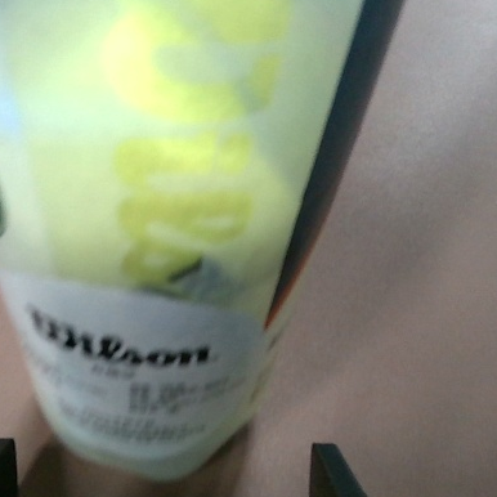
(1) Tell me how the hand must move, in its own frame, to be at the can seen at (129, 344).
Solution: 0.2 cm to the left / 5.8 cm up / 6.9 cm back
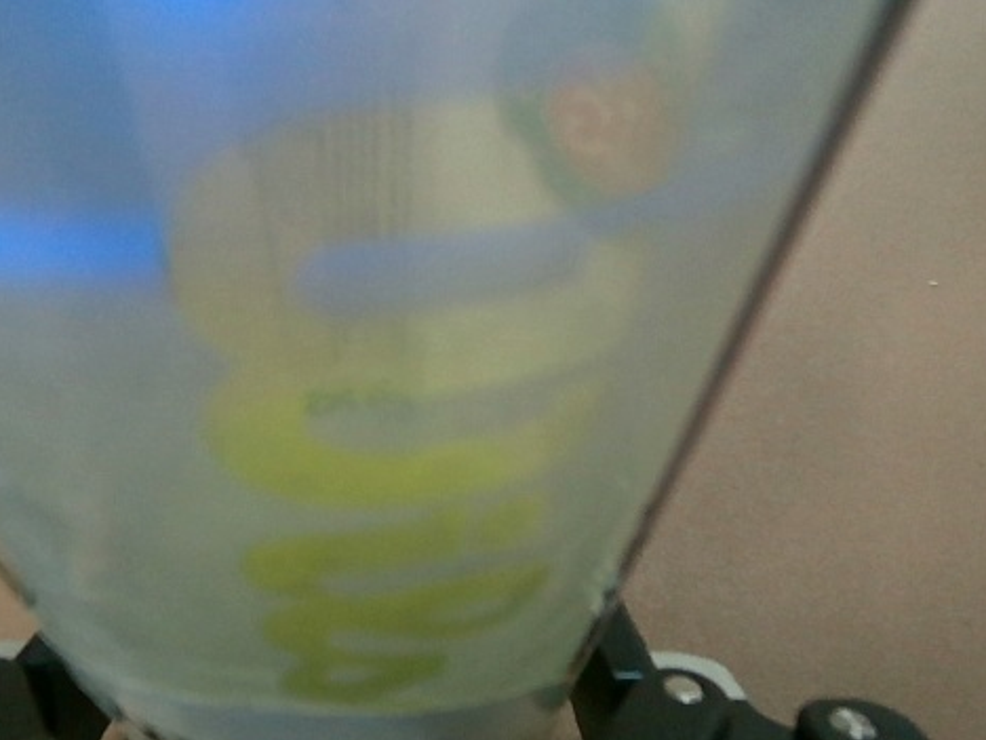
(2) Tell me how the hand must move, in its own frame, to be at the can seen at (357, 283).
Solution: 0.1 cm to the right / 6.8 cm up / 0.3 cm forward
